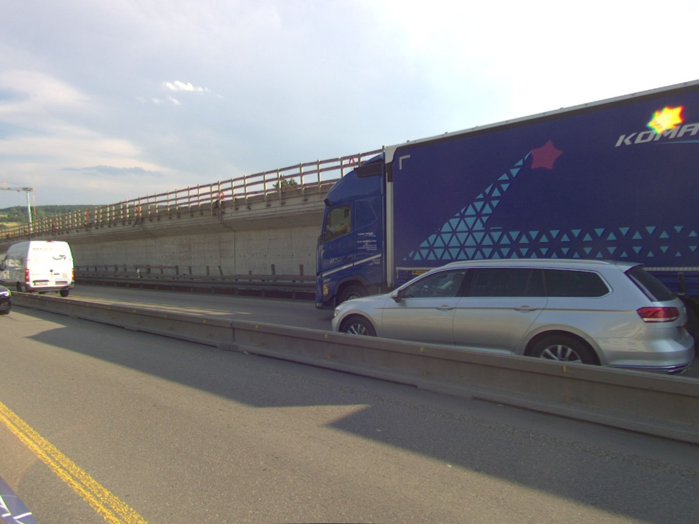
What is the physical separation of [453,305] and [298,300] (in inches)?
526

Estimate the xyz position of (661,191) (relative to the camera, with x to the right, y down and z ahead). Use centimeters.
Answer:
(469, -103, 675)

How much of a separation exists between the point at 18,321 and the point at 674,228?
50.2ft

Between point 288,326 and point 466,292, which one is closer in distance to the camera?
point 466,292

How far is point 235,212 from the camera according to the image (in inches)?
949

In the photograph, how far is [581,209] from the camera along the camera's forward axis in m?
7.40

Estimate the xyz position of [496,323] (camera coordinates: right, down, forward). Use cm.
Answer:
(171, 70, 518)

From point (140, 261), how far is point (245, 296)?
17.5 meters

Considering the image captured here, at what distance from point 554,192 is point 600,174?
72 centimetres

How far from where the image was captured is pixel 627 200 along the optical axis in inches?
277

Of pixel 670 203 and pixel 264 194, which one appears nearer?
pixel 670 203

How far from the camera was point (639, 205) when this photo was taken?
6.92 m

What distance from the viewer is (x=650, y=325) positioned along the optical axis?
4282mm

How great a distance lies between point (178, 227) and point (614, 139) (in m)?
25.9

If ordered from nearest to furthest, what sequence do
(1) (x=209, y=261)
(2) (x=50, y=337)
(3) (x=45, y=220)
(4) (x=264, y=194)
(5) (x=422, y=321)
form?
1. (5) (x=422, y=321)
2. (2) (x=50, y=337)
3. (4) (x=264, y=194)
4. (1) (x=209, y=261)
5. (3) (x=45, y=220)

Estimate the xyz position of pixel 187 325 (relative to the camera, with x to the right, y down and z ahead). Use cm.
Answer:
(-317, 120, 838)

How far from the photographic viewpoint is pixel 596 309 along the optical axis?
15.0ft

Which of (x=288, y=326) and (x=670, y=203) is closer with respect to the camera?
(x=670, y=203)

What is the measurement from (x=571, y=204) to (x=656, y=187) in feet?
3.82

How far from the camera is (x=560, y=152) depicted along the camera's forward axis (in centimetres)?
761

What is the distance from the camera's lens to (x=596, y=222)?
23.9ft

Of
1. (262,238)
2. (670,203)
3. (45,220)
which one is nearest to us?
(670,203)

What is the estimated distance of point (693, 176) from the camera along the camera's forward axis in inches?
258
